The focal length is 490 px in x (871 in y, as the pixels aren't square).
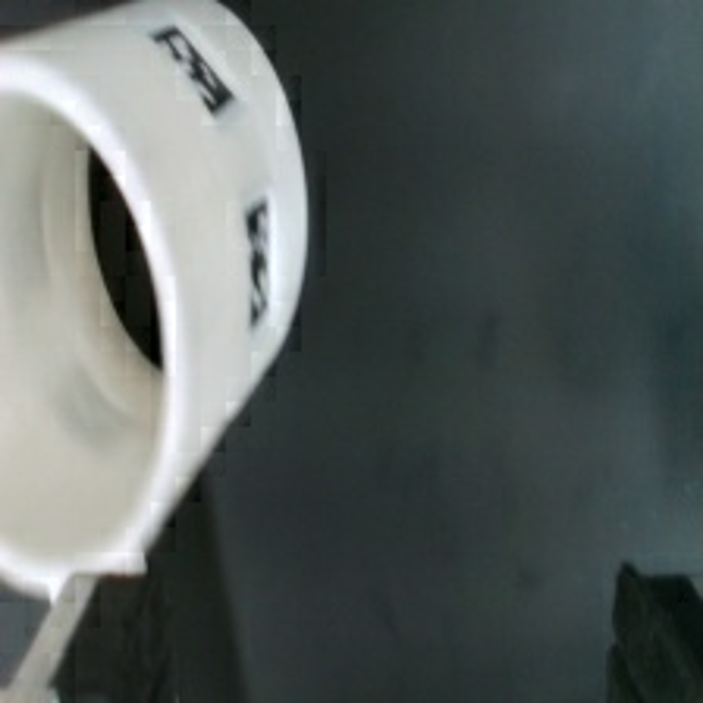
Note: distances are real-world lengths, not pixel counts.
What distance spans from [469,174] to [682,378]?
3.97 inches

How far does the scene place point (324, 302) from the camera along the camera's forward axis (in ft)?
0.658

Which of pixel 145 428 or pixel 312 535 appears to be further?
pixel 312 535

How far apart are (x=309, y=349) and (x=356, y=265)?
0.028m

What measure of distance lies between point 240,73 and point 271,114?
0.55 inches

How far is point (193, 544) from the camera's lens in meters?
0.218

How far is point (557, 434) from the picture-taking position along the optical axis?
0.682 feet

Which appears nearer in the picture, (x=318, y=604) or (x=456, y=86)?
(x=456, y=86)

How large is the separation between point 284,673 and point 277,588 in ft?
0.080

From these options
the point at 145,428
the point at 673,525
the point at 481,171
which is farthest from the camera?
the point at 673,525

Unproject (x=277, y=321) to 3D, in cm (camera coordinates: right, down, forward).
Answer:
(-2.7, -0.5, 17.1)

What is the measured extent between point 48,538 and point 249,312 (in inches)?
2.30

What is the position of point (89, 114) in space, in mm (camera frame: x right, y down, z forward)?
(-54, -26, 100)

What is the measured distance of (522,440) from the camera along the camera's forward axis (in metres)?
0.208

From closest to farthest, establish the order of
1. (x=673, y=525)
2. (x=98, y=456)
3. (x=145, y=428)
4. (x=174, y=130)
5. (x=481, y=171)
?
(x=174, y=130)
(x=98, y=456)
(x=145, y=428)
(x=481, y=171)
(x=673, y=525)

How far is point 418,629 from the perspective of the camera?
0.222 metres

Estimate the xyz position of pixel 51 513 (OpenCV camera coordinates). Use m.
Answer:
(-0.078, 0.024, 0.128)

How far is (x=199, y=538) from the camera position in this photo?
0.217m

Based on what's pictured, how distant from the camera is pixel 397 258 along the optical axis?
198mm

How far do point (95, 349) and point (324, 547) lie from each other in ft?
0.332

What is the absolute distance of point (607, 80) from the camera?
0.187 metres

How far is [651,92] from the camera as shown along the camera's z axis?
187mm

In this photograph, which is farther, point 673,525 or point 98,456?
point 673,525
